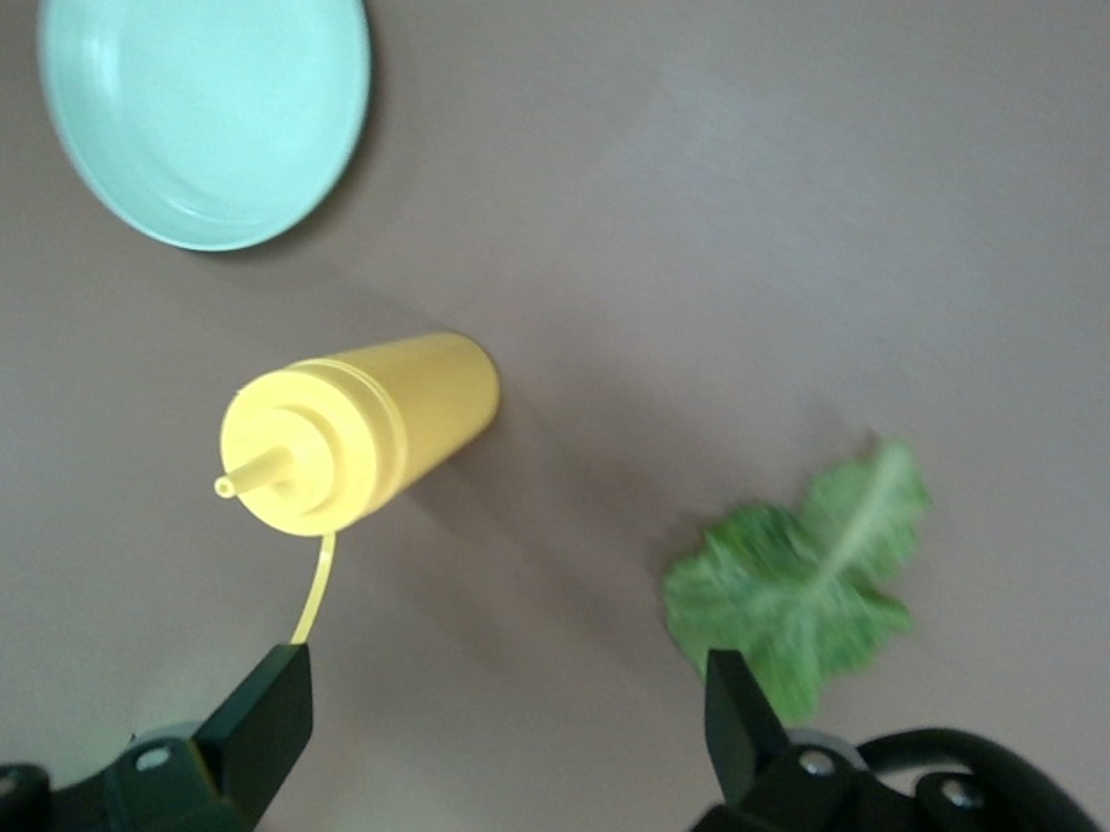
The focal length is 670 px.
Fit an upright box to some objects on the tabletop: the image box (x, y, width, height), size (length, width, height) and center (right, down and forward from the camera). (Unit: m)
1. yellow squeeze bottle: [215, 333, 285, 204], [0.059, 0.051, 0.188], [-0.072, 0.000, 0.303] m

